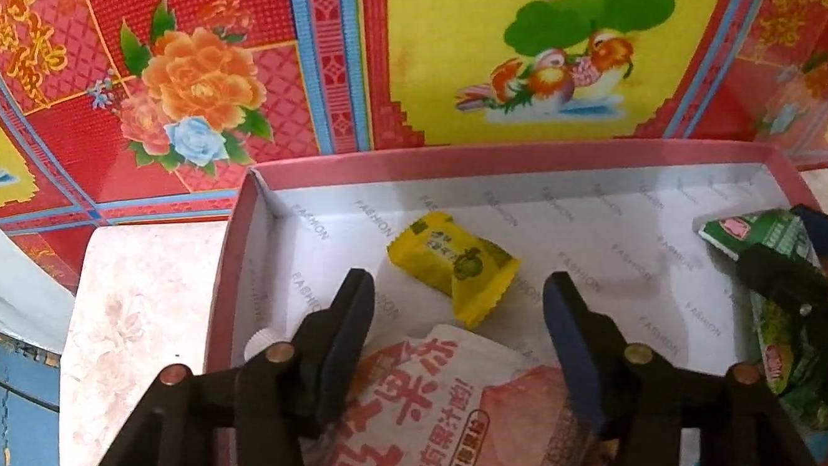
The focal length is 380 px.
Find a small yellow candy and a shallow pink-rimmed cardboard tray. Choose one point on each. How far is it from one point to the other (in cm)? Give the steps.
Small yellow candy: at (448, 259), depth ≈ 12.7 cm
Shallow pink-rimmed cardboard tray: at (612, 214), depth ≈ 16.5 cm
Offset in the image plane ≈ 7.5 cm
Depth offset = 16.5 − 12.7 = 3.8 cm
Distance = √(offset in the image plane² + depth offset²) = √(7.5² + 3.8²) = 8.4 cm
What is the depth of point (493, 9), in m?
0.101
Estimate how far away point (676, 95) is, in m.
0.139
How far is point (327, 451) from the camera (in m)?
0.067
